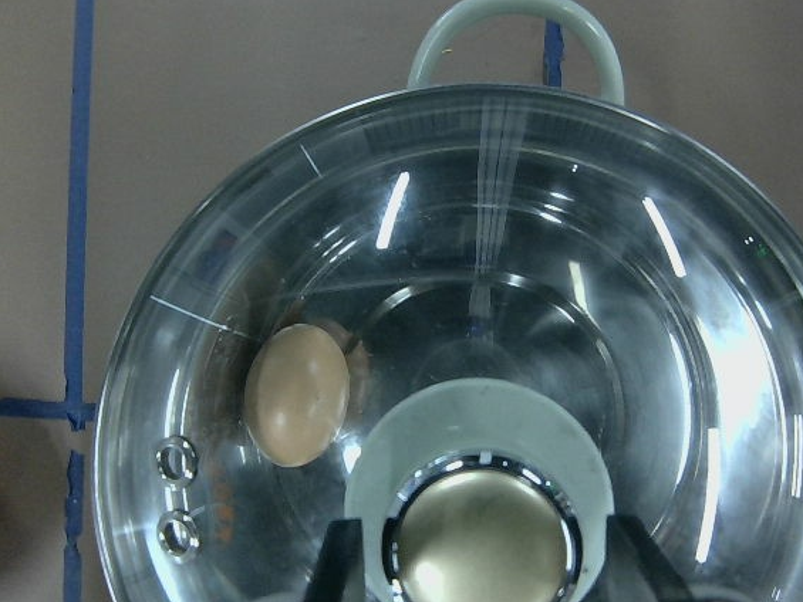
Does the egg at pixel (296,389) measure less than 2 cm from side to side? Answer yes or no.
no
